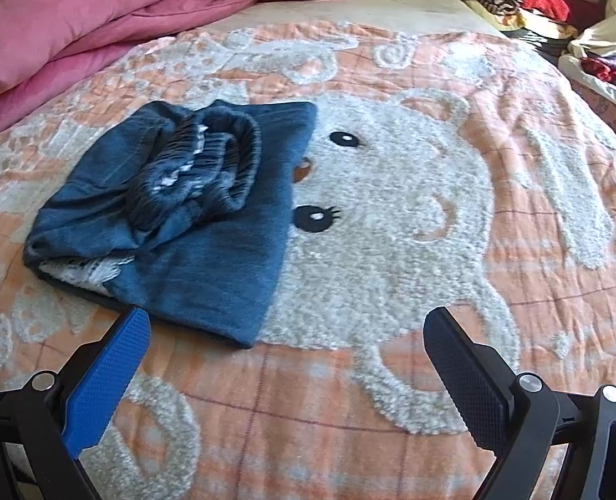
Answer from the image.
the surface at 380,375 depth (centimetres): 17
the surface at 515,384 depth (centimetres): 7
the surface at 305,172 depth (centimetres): 27
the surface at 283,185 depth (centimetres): 23
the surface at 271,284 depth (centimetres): 19
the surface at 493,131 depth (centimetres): 29
